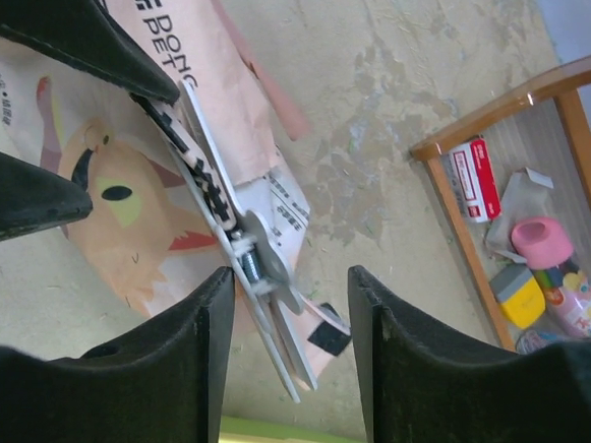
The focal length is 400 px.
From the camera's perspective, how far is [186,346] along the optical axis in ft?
0.27

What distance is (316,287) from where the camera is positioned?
331mm

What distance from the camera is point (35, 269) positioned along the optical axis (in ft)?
0.88

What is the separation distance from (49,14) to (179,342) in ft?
0.21

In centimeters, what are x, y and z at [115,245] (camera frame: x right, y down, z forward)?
(-8.3, 1.1, 18.3)

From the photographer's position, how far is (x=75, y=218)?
0.438 ft

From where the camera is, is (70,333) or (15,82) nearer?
(15,82)

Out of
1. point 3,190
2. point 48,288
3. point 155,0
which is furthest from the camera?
point 48,288

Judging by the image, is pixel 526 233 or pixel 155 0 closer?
pixel 155 0

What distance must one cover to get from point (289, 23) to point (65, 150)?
0.21m

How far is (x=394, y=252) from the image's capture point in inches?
13.90

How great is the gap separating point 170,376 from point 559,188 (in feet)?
1.44

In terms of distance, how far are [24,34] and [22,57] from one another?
0.12 metres

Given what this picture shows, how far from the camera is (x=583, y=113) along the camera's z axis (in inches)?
15.11

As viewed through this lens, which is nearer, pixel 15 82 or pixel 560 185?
pixel 15 82

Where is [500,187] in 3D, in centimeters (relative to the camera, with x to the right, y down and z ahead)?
(19.7, -3.3, 38.1)

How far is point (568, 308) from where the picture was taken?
367 mm

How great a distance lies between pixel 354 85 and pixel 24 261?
0.917 feet

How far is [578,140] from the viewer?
38.9cm

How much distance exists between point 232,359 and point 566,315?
311 millimetres

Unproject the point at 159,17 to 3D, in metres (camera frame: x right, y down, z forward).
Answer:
(-0.053, -0.080, 0.156)

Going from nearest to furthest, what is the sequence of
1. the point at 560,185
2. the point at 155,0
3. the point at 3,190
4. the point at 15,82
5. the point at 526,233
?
the point at 3,190 → the point at 155,0 → the point at 15,82 → the point at 526,233 → the point at 560,185

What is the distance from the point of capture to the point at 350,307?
0.14 m
